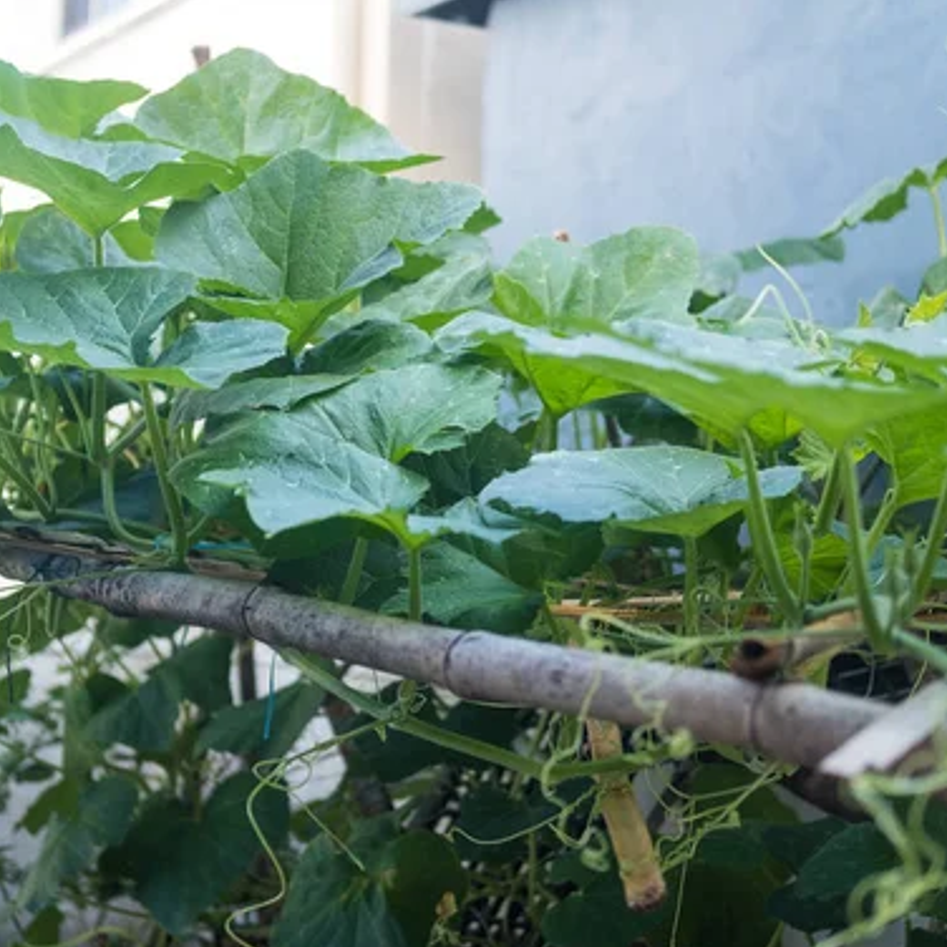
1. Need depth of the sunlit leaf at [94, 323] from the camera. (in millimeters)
Somewhere near 1527 mm.
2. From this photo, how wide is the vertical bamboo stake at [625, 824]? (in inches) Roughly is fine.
Something like 1 in.
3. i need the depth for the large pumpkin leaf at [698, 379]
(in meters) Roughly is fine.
I'd estimate 1.09 m.
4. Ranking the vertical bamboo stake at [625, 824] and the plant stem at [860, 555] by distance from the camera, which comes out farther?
That would be the vertical bamboo stake.
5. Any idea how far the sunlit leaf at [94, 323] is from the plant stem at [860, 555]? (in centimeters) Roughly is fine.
The distance is about 66 cm.
